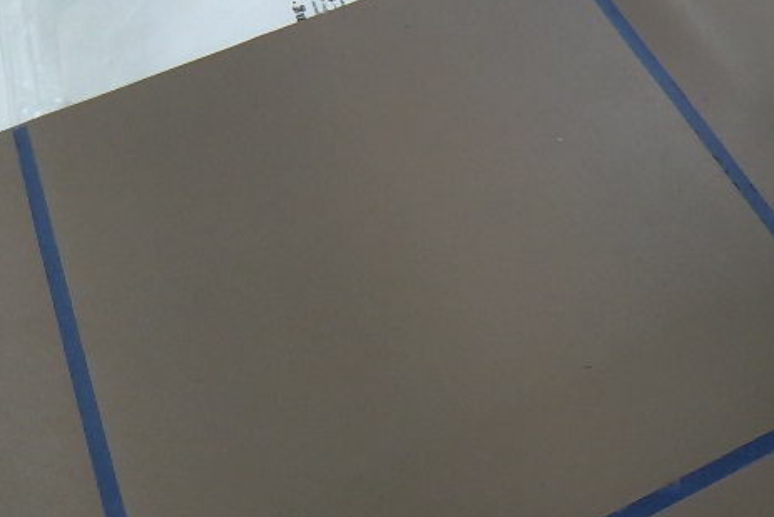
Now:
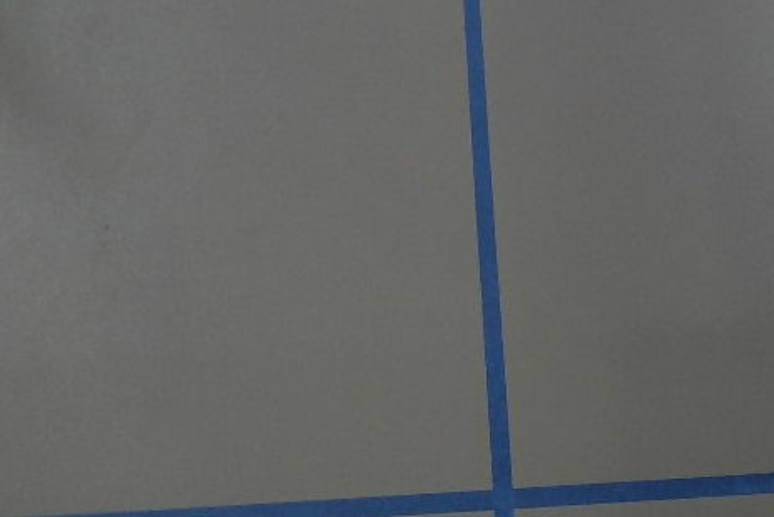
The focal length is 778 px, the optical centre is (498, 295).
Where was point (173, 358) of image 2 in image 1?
out of view
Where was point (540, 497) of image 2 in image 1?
out of view
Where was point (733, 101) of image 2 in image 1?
[317, 254]
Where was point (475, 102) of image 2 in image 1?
[67, 345]
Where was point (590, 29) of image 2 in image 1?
[167, 235]
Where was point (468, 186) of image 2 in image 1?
[75, 431]
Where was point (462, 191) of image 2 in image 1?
[69, 438]
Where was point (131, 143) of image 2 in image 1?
out of view
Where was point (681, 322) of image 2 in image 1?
[317, 485]
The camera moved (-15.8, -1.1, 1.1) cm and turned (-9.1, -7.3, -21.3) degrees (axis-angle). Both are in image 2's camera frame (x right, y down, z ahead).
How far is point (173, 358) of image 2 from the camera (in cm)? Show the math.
Match in image 1: out of view, so can't triangulate
Depth ≈ 41.0 cm
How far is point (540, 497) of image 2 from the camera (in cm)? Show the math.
Match in image 1: out of view, so can't triangulate
Depth ≈ 38.9 cm
